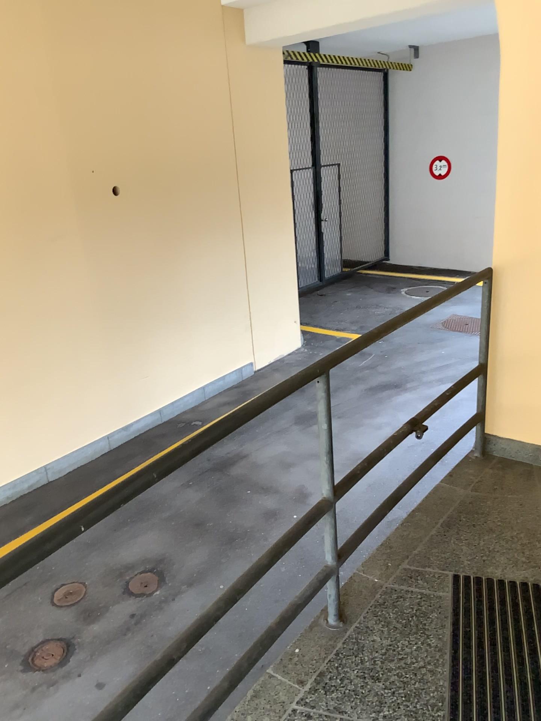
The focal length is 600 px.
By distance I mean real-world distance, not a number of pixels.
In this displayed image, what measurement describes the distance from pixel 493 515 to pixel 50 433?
3595mm

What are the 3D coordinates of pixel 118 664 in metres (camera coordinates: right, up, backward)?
(-0.76, -1.57, -3.02)

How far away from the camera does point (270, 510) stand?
165 inches

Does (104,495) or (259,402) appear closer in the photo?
(104,495)

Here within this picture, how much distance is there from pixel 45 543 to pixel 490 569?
5.71 feet

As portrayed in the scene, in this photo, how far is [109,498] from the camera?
112 cm

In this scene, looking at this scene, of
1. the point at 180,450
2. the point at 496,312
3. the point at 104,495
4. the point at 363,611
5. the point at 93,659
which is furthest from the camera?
the point at 93,659

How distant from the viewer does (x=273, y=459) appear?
499 centimetres

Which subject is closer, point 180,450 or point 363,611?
point 180,450

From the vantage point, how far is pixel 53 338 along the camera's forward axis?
186 inches

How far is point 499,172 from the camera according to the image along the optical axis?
8.42 ft

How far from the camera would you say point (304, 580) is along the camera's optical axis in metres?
3.09

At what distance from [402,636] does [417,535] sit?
555mm

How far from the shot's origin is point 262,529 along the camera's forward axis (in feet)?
13.1

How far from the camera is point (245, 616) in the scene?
2.93 metres

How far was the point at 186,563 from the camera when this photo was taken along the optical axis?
12.4ft

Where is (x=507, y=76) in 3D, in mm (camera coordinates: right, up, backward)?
(972, 1131, -2449)

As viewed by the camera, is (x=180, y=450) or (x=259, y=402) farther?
(x=259, y=402)

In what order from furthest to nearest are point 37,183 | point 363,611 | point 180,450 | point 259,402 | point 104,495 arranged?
point 37,183
point 363,611
point 259,402
point 180,450
point 104,495

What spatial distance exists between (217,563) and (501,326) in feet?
7.37

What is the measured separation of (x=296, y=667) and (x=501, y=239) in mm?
1919

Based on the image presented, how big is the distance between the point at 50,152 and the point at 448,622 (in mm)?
4112

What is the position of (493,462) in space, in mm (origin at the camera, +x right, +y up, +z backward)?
(1098, -537, -2941)
